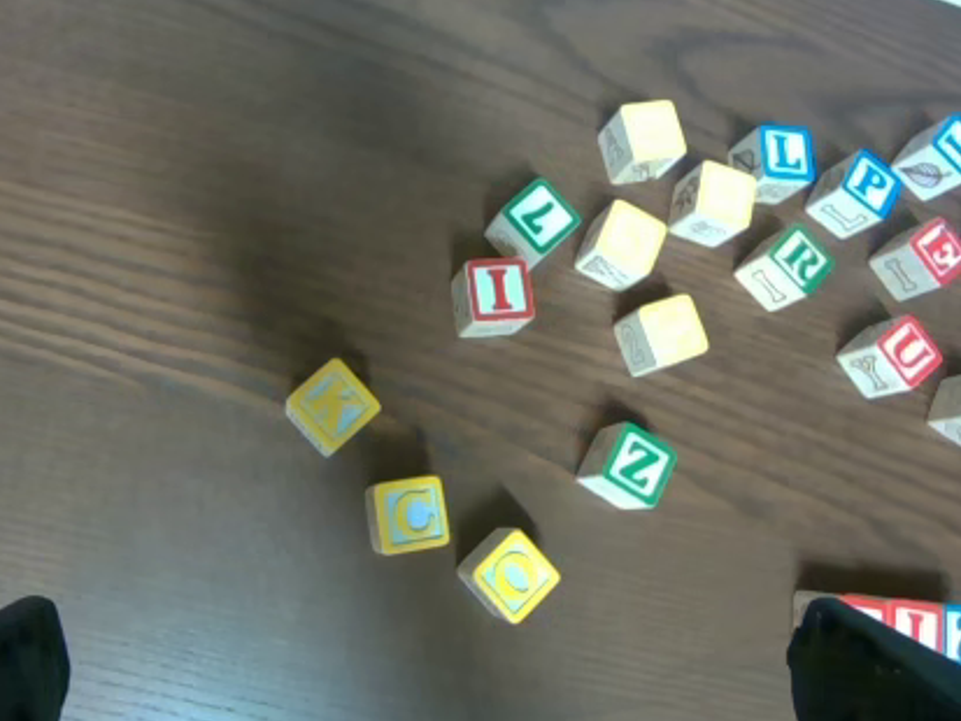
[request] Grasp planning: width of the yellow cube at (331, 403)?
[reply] 3.2 cm
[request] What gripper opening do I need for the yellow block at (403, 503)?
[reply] 3.4 cm
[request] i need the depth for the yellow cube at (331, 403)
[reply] 32.5 cm
